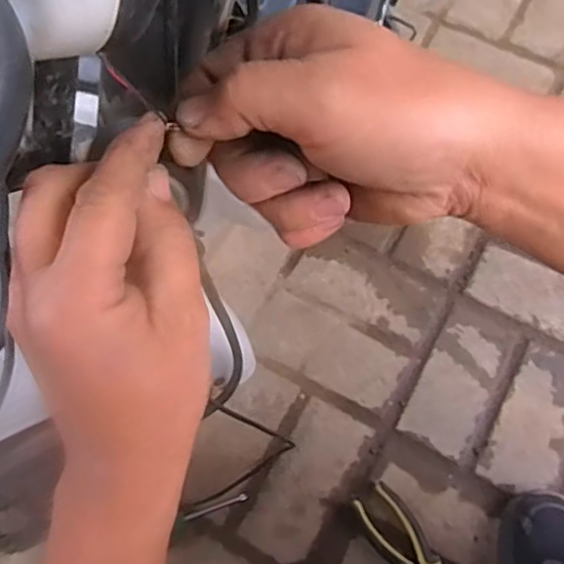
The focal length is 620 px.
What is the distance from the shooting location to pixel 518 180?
227mm

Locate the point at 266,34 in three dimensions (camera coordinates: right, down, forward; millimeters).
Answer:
(-6, -88, 221)

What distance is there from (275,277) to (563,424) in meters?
0.382

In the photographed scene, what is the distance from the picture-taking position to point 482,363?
30.23 inches

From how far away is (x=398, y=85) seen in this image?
0.671 ft

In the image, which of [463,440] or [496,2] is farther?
[496,2]

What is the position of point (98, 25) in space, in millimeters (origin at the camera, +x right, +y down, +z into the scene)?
(-56, -77, 184)

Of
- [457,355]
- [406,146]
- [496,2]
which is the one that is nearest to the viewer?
[406,146]

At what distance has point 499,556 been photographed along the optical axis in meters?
0.687

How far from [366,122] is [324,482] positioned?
22.78 inches

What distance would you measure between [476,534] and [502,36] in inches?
27.23

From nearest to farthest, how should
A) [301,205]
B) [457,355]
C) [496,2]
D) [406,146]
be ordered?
[406,146]
[301,205]
[457,355]
[496,2]

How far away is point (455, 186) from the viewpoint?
0.752 ft

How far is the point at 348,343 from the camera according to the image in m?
0.771

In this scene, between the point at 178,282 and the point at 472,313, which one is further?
the point at 472,313

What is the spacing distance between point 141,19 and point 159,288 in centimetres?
8.8

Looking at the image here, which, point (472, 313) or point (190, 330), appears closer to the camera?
point (190, 330)

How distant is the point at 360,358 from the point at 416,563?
0.234 m

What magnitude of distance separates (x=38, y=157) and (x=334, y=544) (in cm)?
57.5

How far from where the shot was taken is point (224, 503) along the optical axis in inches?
27.36

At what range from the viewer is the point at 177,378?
8.52 inches

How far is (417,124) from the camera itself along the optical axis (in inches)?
7.96

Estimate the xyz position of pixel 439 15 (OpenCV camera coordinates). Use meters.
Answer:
(0.232, -0.397, 0.948)
